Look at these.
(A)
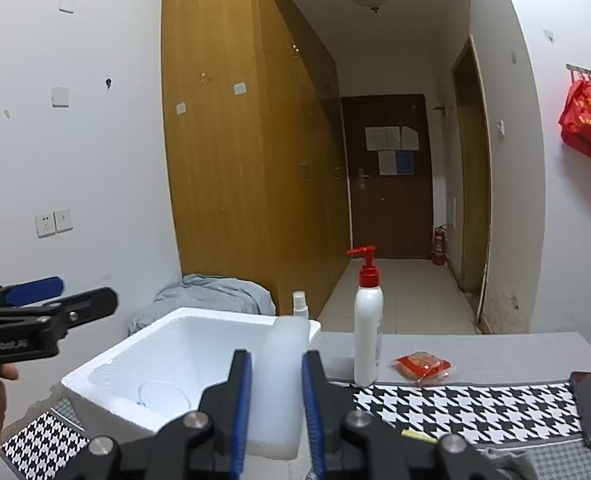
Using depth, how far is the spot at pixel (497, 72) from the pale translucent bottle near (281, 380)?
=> approximately 1.95 m
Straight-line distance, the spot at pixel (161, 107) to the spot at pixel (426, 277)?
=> approximately 2.85 m
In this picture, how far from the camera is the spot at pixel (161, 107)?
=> approximately 1.56 m
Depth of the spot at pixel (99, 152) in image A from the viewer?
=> approximately 1.18 m
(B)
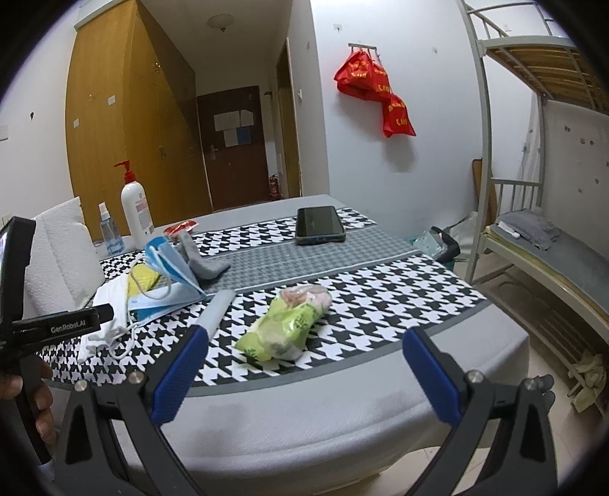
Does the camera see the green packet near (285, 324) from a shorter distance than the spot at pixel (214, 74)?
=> yes
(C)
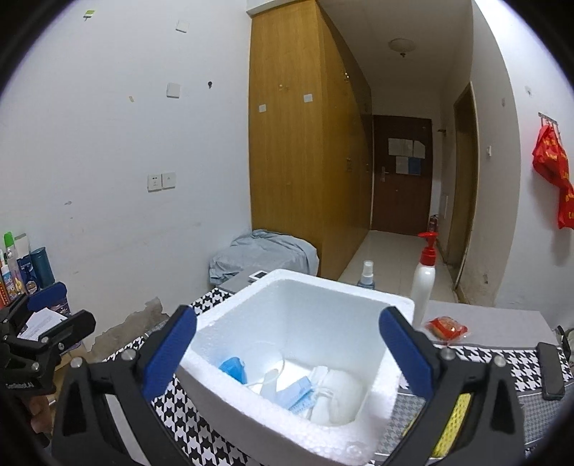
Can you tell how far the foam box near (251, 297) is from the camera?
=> approximately 0.22 m
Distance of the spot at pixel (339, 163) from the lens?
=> approximately 1.65 m
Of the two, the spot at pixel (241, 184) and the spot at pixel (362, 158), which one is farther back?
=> the spot at pixel (362, 158)
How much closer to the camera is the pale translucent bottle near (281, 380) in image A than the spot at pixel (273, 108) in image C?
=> 1.24 m
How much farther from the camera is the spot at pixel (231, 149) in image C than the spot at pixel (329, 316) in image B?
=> 1.18 m
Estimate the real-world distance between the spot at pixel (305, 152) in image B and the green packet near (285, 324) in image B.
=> approximately 1.83 m
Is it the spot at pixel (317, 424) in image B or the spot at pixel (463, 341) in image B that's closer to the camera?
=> the spot at pixel (317, 424) in image B
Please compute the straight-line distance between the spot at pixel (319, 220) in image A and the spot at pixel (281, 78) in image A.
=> approximately 1.15 m
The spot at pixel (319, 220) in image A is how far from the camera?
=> approximately 2.47 m
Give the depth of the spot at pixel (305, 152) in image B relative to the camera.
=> approximately 1.74 m
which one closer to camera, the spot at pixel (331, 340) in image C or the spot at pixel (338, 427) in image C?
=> the spot at pixel (338, 427) in image C
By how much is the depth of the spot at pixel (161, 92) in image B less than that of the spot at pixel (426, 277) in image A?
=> 1.59 m
